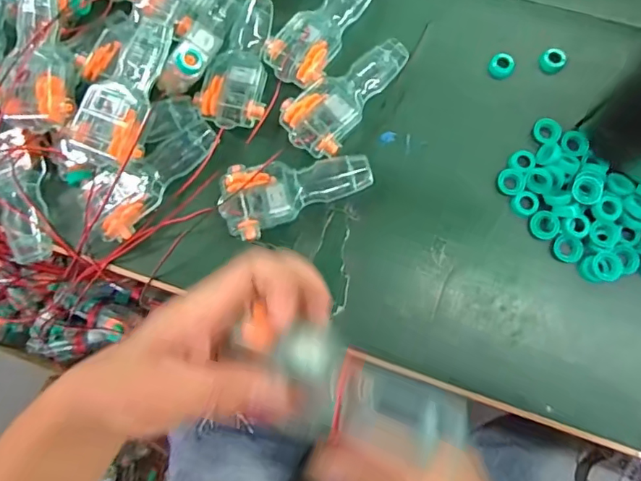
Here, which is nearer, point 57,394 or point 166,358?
point 166,358

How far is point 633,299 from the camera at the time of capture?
39.5 centimetres

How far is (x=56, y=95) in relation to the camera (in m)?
0.398

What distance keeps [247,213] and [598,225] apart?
0.281 meters

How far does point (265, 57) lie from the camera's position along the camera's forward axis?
430mm

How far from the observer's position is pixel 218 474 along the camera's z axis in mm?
533

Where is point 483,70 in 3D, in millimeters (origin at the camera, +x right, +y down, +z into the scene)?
(149, -156, 434)

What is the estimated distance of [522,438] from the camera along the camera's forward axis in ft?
1.917

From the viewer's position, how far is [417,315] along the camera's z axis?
412mm

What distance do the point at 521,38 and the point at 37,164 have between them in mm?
442

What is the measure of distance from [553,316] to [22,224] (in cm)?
43.8

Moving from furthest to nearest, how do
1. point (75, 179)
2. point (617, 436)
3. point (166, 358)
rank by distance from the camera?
1. point (75, 179)
2. point (617, 436)
3. point (166, 358)

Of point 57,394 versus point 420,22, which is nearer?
point 57,394

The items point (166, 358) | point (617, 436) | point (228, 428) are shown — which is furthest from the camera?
point (228, 428)

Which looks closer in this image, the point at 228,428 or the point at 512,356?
the point at 512,356

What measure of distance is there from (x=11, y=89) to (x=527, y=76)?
43.9 centimetres

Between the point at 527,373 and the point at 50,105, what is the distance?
430mm

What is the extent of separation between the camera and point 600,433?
38.6cm

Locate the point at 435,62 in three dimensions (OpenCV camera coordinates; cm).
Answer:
(10.6, -16.4, 43.8)

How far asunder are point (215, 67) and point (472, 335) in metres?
0.312

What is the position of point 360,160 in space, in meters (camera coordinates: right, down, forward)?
(0.034, -0.068, 0.408)

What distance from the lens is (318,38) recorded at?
42.6 cm

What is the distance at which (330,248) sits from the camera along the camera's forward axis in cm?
42.0
